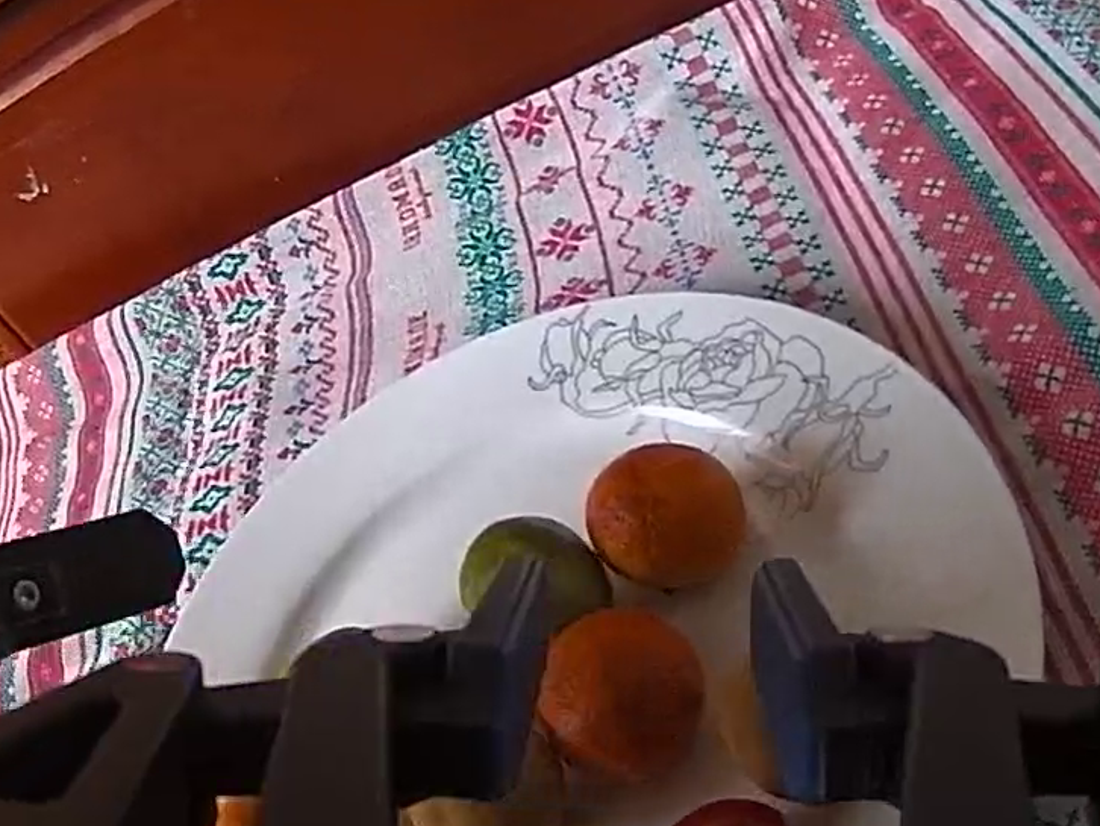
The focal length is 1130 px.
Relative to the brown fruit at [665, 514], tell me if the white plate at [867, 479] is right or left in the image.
Right.

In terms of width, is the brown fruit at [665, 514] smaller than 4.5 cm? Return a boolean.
True

